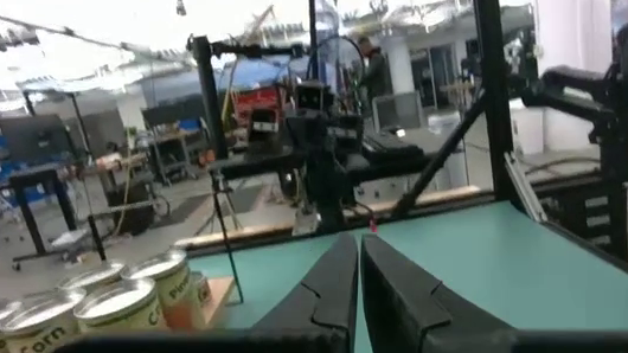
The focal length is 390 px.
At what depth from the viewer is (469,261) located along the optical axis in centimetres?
57.4

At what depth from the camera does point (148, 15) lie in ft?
15.19

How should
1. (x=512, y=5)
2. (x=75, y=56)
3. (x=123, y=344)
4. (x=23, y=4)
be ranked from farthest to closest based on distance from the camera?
(x=75, y=56) → (x=512, y=5) → (x=23, y=4) → (x=123, y=344)

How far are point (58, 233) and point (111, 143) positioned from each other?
128.1 centimetres

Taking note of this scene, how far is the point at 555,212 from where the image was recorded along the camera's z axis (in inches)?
30.50

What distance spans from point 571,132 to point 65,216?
19.056 ft

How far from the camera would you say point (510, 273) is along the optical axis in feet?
1.70

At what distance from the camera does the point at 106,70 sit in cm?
490.8

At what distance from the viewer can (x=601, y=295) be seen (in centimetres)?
42.8

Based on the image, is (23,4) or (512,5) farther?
(512,5)

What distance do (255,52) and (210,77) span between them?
0.20 meters

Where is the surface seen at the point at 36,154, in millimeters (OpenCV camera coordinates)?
(-2882, -226, 4018)

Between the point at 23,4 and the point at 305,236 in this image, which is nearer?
the point at 305,236

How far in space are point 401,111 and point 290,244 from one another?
343.6cm

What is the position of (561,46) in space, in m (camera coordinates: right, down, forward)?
(2.574, -1.351, 3.921)

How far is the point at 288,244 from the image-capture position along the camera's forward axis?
0.79m

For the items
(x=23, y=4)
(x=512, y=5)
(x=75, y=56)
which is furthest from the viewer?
(x=75, y=56)

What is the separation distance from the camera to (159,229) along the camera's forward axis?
446.9cm

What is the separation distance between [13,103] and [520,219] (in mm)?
5836

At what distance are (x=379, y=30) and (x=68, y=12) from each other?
3.53m

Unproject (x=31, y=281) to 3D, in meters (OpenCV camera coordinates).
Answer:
(-2.639, 0.982, 3.593)

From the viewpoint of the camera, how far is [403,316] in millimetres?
65

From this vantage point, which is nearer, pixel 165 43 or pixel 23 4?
pixel 23 4
